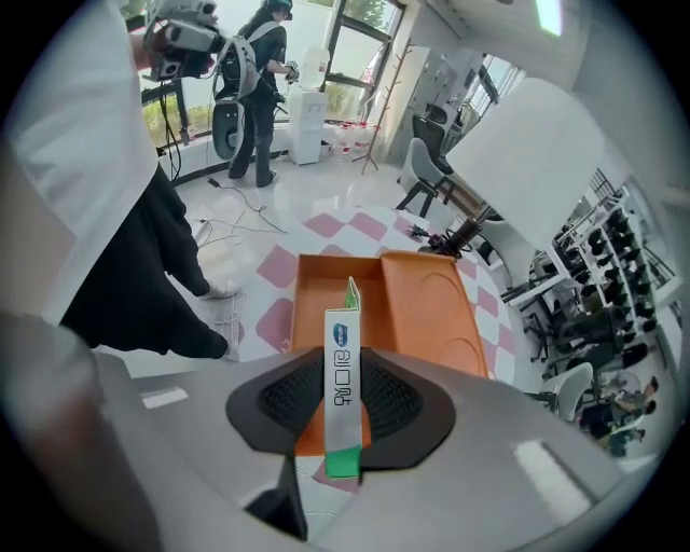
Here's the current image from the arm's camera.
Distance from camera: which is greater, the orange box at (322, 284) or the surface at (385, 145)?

The surface at (385, 145).

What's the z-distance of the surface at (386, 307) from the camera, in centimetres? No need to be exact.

About 22 centimetres.

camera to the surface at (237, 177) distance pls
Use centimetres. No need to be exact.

About 149 centimetres.

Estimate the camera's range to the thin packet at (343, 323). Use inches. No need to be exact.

About 4 inches.

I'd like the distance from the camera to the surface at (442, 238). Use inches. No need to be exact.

About 12 inches.

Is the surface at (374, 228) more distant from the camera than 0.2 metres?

Yes.

